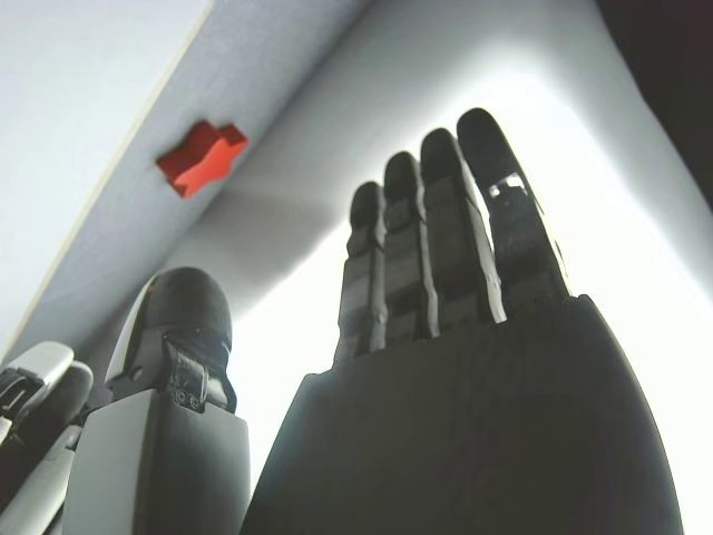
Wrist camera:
Prompt: What is the depth value of the spot at (264, 19) in inches? Answer in JSON.
Response: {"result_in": 7.4}

Prompt: I'm wondering how far the spot at (371, 124) is from the spot at (264, 19). In inches, please. Answer in JSON.
Response: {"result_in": 4.6}

Prompt: I want to know how far the spot at (214, 198) is from the camera. In inches, please. Answer in JSON.
Response: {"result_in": 14.0}

Prompt: Compared with the spot at (305, 225), is the spot at (79, 196) closer to the camera? Answer in JSON.
Response: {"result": true}

Prompt: In terms of distance to the camera, which is greater: the spot at (222, 193) or the spot at (371, 124)? Answer in JSON.
Response: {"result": "spot at (222, 193)"}

